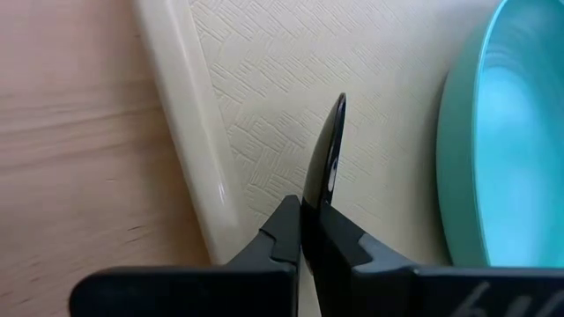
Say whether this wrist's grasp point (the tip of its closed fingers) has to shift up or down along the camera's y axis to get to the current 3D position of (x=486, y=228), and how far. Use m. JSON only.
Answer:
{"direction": "down", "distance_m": 0.027}

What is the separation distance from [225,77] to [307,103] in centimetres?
3.8

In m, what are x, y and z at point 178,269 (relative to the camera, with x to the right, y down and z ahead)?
(-0.014, 0.014, 0.036)

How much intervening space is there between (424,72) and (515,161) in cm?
11.5

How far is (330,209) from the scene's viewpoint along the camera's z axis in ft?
0.296

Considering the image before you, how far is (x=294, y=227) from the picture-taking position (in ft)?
0.255

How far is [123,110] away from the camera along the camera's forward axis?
0.294 feet

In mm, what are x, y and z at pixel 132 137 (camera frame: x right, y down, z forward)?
(-48, -7, 90)

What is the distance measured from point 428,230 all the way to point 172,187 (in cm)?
14.1

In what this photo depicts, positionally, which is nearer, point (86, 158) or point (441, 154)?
point (86, 158)

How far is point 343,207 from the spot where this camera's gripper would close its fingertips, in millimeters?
28

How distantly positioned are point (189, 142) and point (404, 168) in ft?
0.377

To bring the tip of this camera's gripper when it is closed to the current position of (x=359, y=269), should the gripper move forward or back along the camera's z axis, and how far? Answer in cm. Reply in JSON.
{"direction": "back", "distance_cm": 5.2}

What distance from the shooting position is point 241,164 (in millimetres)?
107

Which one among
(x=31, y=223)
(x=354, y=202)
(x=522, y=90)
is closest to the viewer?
(x=31, y=223)

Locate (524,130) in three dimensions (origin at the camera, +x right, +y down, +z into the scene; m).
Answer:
(0.191, -0.024, 0.224)

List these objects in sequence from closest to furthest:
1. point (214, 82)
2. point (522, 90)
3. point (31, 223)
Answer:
point (31, 223) → point (214, 82) → point (522, 90)

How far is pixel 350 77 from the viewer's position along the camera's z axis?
0.462ft

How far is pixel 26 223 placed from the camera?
76 mm

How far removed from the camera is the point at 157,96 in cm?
9.5

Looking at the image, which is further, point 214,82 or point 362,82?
point 362,82

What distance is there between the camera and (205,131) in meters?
0.100

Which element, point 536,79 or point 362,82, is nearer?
point 362,82

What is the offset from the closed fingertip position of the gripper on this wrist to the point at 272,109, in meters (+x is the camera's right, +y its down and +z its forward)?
(-0.015, -0.040, 0.007)

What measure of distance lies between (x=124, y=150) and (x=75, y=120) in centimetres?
1.5

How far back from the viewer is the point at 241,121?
109 millimetres

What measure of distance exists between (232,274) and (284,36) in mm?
110
